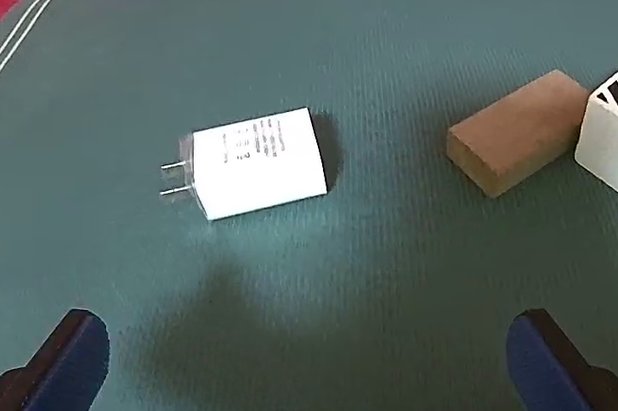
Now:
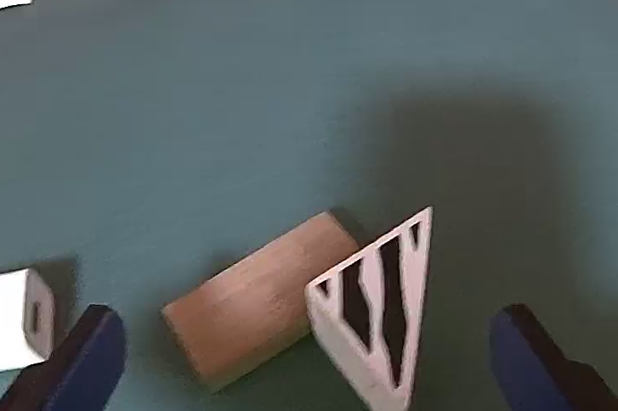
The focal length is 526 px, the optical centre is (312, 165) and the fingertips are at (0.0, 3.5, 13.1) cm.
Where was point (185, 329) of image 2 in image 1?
[473, 143]
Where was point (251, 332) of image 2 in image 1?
[530, 143]
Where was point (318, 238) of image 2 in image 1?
[558, 84]
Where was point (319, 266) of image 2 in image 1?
[567, 99]
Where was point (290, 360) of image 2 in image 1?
[550, 174]
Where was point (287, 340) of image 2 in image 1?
[551, 155]
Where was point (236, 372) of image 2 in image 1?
[515, 178]
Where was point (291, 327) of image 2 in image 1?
[555, 141]
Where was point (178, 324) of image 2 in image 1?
[467, 139]
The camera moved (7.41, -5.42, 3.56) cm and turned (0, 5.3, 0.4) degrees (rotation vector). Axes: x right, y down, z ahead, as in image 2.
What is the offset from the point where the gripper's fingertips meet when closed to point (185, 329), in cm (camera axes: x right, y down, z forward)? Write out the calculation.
Same point in image 1: (473, 143)
Lens distortion: small
Corrected for the turn = (473, 143) rotated by (0, -5.3, -0.4) degrees = (421, 143)
Parallax in x = 421 − 185 = 236 px
Pixels from centre = 421 − 312 = 109 px
Depth = (focal length × move right − pixels from centre × move ahead) / parallax = (526 × 7.41 − 109 × 3.56) / 236 = (3897.66 − 388.04) / 236 = 3509.62 / 236 = 14.9 cm
Right of the camera ≈ -3.8 cm
Down from the camera ≈ 4.9 cm
From the fingertips = (right, down, depth) − fingertips = (-3.8, 4.9, 14.9) − (0.0, 3.5, 13.1) = (-3.8, 1.4, 1.8) cm
Between the fingers? no
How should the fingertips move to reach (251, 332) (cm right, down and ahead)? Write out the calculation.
Same point in image 1: (530, 143)
Lens distortion: too large to triangulate
Estimated depth ≈ 13.9 cm
Right of the camera ≈ -1.7 cm
Down from the camera ≈ 4.6 cm
From the fingertips = (right, down, depth) − fingertips = (-1.7, 4.6, 13.9) − (0.0, 3.5, 13.1) = (-1.7, 1.1, 0.8) cm
Between the fingers? maybe
